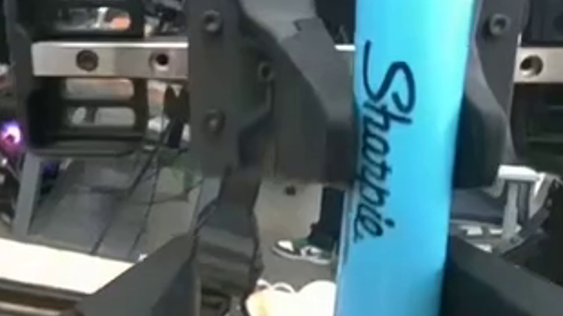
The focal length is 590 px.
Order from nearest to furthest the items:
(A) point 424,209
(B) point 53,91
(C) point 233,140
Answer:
(A) point 424,209, (C) point 233,140, (B) point 53,91

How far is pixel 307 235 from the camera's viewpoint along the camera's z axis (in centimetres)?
307.6

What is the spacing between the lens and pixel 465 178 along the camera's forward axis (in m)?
0.093

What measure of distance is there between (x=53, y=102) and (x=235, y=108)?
61mm

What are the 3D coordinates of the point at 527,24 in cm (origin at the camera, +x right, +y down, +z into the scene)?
(6.9, -3.8, 16.8)

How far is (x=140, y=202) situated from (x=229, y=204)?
2.114m

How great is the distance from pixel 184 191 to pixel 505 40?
2.771m

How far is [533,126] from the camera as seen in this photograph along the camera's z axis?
0.177 metres

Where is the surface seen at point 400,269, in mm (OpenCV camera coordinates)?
(18, 17, 91)

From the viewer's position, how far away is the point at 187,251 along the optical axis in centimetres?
9.6

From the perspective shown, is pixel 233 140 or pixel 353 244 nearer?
pixel 353 244

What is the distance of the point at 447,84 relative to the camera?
8.6 centimetres

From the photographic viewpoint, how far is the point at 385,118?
8.7 cm

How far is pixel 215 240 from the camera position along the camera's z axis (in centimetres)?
59.6

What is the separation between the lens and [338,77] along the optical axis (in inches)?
3.90

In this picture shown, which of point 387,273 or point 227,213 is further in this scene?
point 227,213

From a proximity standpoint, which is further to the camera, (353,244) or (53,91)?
(53,91)

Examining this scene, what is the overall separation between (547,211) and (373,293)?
62.1 cm

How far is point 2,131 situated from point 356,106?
253.4 centimetres

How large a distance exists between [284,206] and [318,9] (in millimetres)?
3246

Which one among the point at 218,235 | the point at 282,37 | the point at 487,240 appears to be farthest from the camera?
the point at 487,240

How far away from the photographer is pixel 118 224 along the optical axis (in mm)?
2402

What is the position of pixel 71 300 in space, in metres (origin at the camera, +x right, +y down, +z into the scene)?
(-0.239, 0.163, 0.661)
